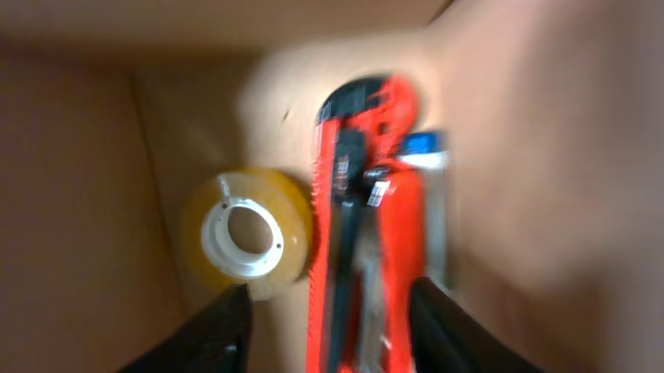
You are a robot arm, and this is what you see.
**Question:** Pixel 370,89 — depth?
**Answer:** 5.4 in

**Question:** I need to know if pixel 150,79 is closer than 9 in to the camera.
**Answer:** yes

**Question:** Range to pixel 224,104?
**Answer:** 6.0 in

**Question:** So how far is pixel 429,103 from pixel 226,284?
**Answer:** 4.8 in

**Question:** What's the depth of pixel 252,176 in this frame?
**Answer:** 5.8 in

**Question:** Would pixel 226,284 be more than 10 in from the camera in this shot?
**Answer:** no

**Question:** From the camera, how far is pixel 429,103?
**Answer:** 5.6 in

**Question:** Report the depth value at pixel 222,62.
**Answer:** 5.8 in

